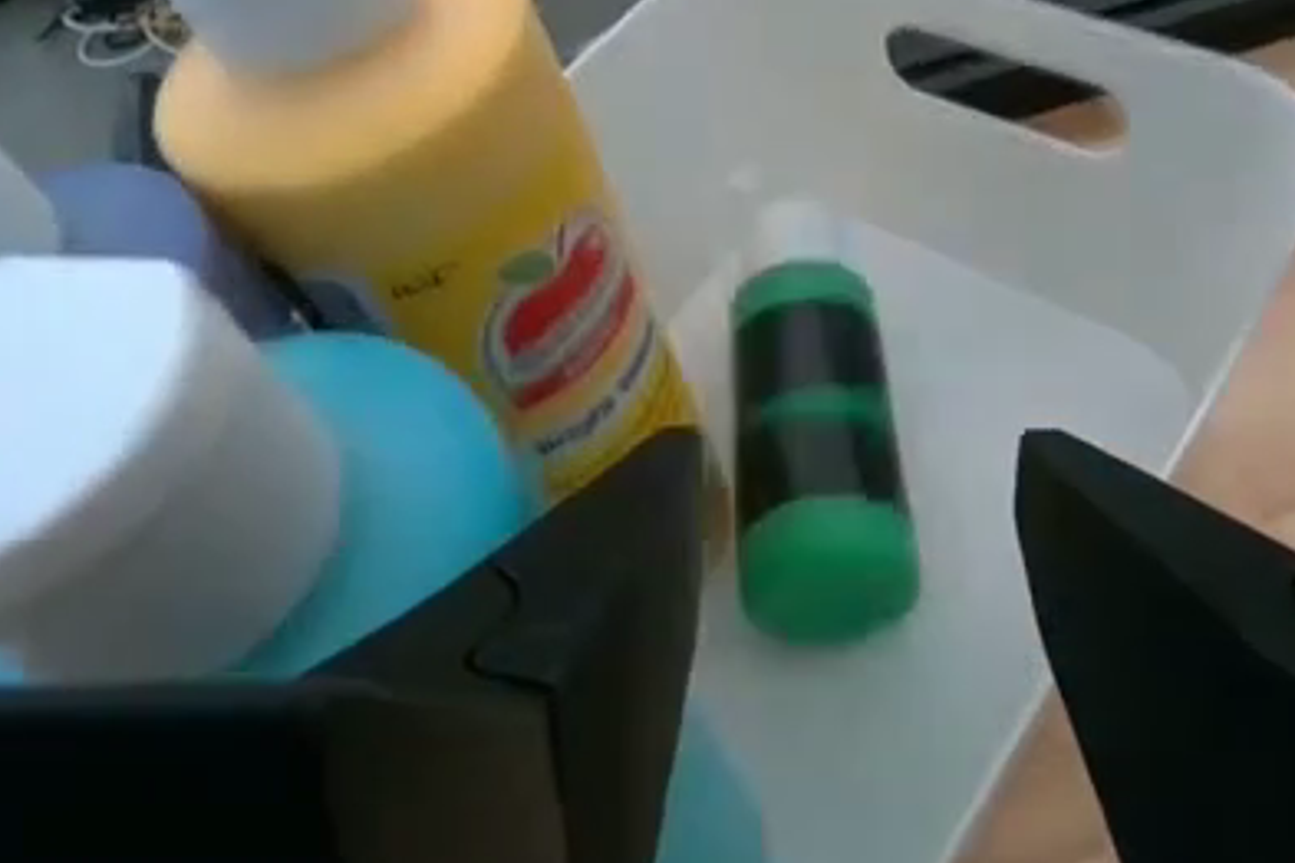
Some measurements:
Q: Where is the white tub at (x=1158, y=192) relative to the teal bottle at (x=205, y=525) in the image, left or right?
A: Right.
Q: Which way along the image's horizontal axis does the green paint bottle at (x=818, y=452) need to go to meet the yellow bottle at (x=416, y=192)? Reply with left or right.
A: Left.
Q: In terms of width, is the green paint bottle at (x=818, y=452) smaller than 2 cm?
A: No.
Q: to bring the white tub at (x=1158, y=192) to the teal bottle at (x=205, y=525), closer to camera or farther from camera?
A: Closer.
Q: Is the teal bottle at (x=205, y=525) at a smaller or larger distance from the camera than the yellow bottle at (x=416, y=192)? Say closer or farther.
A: Closer.
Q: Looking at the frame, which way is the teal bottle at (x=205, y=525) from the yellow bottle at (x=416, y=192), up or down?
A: Down.
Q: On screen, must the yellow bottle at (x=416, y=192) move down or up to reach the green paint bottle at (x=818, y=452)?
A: Down.
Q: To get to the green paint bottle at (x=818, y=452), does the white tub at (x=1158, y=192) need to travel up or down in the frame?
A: Down.
